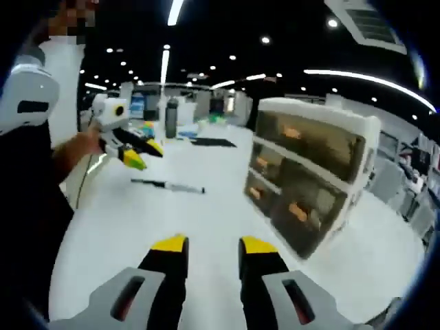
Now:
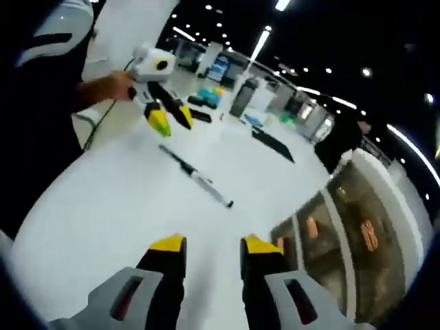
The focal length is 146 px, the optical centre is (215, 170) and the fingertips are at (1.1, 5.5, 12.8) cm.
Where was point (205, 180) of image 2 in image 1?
[176, 184]
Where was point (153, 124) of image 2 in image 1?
[129, 163]
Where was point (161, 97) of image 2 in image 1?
[128, 139]
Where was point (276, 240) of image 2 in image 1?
[250, 192]
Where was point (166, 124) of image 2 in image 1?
[140, 159]
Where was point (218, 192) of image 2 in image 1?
[190, 186]
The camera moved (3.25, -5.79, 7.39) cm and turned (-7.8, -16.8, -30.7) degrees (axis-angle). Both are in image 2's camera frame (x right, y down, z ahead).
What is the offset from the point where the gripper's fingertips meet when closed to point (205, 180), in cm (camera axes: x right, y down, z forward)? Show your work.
Same point in image 1: (176, 184)
Lens distortion: small
With the camera's turn undone = (176, 184) rotated by (7.8, 16.8, 30.7) degrees = (221, 155)
Disparity in y = 155 − 180 = -25 px
Pixels from centre = 155 − 170 = -15 px
Depth = (focal length × move down − pixels from centre × move ahead) / disparity = (146 × (-5.79) − (-15) × 7.39) / (-25) = (-845.34 − (-110.85)) / (-25) = -734.49 / (-25) = 29.4 cm
Right of the camera = (x − centre x) × depth / focal length = (205 − 215) × 29.4 / 146 = -2.0 cm
Down from the camera = (y − centre y) × depth / focal length = (180 − 170) × 29.4 / 146 = 2.0 cm
From the fingertips = (right, down, depth) − fingertips = (-2.0, 2.0, 29.4) − (1.1, 5.5, 12.8) = (-3.1, -3.5, 16.6) cm
Is that point where the fingertips would close? no
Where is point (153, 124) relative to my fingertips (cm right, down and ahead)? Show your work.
Same point in image 1: (129, 163)
Lens distortion: too large to triangulate
Depth ≈ 20.8 cm
Right of the camera ≈ -9.8 cm
Down from the camera ≈ -7.2 cm
From the fingertips = (right, down, depth) − fingertips = (-9.8, -7.2, 20.8) − (1.1, 5.5, 12.8) = (-10.9, -12.7, 8.0) cm
Is that point where the fingertips would close? no
